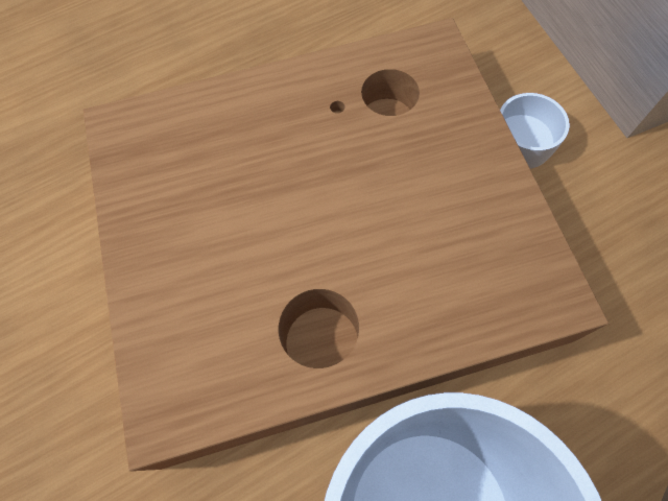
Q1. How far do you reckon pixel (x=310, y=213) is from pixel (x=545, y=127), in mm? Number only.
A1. 160

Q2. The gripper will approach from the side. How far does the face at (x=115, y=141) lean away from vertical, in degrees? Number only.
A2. 90

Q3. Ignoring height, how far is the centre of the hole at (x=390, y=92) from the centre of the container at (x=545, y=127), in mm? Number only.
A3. 83

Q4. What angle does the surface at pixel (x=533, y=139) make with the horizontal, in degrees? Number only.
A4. 0

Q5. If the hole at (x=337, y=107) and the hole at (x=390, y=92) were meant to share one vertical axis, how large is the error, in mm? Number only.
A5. 31

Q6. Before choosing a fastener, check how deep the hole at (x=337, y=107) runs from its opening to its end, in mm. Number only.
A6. 9

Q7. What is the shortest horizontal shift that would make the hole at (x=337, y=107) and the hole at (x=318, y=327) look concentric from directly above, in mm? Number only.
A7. 122

